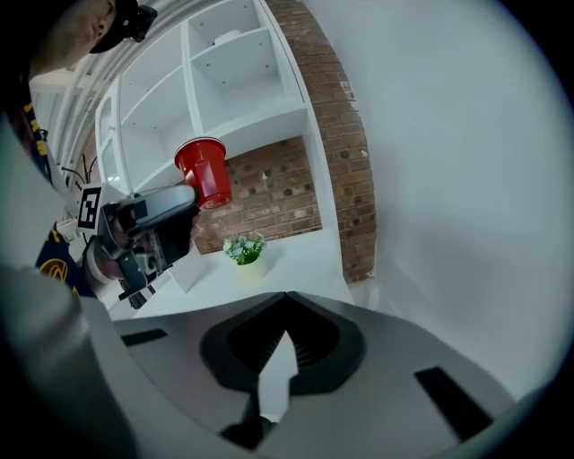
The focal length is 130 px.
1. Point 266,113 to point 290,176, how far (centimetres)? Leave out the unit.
36.4
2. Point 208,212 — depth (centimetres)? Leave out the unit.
70.7
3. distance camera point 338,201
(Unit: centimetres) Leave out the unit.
66.0
